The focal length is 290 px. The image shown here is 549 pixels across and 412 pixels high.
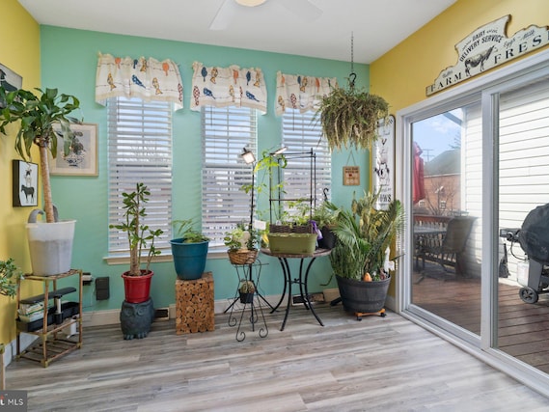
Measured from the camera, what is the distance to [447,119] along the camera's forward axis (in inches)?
105

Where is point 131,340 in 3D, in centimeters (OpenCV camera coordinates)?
(-123, 115, 250)

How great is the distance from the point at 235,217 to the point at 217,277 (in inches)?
25.9

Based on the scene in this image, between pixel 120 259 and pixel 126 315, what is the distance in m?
0.57

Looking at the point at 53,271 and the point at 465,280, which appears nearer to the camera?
the point at 53,271

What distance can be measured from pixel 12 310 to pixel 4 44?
1.98m

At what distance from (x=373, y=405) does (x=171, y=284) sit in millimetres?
2076

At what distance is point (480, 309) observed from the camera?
242cm

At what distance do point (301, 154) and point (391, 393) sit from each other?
2291 mm

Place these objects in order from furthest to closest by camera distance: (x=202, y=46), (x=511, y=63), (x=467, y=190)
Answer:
(x=202, y=46) → (x=467, y=190) → (x=511, y=63)

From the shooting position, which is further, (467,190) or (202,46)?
(202,46)

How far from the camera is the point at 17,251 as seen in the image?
2.23m

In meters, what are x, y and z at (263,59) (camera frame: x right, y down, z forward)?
(-0.12, -1.58, 3.14)

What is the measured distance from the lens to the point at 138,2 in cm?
232

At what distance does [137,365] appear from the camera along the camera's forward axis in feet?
6.97

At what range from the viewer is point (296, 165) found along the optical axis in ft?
10.7

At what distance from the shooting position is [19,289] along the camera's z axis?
7.29ft

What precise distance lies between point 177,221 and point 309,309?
1.66 m

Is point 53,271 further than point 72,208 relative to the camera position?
No

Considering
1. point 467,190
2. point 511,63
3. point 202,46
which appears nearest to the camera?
point 511,63

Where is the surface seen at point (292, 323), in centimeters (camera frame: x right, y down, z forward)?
(17, 113, 281)

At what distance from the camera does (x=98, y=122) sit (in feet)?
8.93

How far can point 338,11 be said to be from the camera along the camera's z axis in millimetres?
2479
